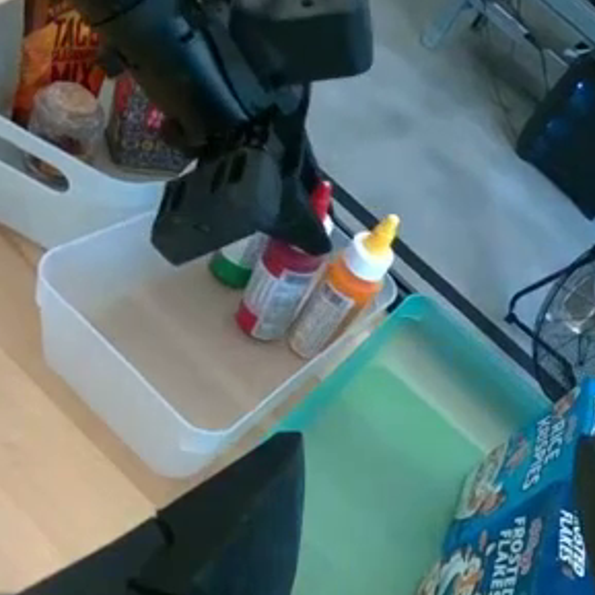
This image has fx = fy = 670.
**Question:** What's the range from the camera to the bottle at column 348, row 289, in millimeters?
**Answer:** roughly 404 millimeters

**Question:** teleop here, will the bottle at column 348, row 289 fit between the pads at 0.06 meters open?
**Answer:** yep

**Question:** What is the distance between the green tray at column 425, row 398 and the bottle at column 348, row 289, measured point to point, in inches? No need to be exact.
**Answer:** roughly 5 inches

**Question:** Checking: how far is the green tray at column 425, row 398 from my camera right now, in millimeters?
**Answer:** roughly 481 millimeters

